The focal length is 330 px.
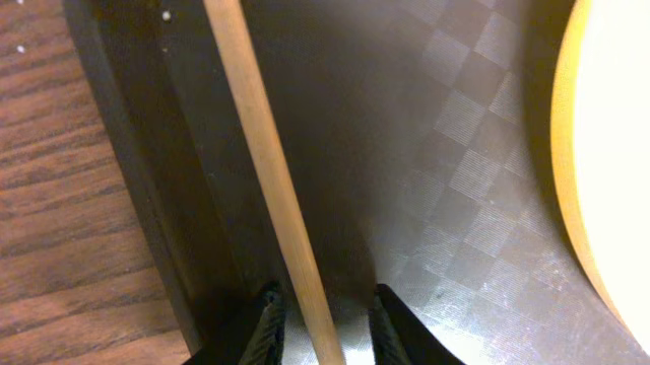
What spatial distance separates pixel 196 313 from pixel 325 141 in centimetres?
5.5

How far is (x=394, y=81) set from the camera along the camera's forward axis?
93 millimetres

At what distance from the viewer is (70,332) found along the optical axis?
94 millimetres

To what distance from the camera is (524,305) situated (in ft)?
0.334

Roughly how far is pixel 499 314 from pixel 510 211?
3.3cm

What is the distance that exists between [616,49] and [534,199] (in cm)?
4.4

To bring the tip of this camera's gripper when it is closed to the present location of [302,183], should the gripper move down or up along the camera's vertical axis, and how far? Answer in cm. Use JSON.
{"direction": "up", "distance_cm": 3.4}

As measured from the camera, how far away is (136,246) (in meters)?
0.092

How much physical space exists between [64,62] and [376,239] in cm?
9.8

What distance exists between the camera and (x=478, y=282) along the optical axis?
100 millimetres

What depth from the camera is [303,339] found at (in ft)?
0.320

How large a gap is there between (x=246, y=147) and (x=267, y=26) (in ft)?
0.108

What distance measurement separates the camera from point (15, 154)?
0.088 meters

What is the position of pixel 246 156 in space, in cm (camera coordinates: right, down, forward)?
(-2.2, -0.7, 9.1)

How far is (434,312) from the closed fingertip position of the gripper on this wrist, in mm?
34

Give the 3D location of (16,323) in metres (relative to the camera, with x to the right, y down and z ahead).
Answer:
(-0.088, 0.040, 0.093)

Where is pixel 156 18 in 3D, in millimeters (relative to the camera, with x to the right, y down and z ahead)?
(-44, -43, 85)

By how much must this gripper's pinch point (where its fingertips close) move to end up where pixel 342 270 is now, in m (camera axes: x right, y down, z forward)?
(0.005, -0.008, 0.002)

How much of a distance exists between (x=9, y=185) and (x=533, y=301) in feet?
0.511

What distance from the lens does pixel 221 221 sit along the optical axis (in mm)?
90

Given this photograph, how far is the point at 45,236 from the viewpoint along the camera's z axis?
91 millimetres

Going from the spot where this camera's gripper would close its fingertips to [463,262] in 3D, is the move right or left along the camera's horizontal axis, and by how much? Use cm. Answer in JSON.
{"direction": "right", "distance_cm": 4.2}
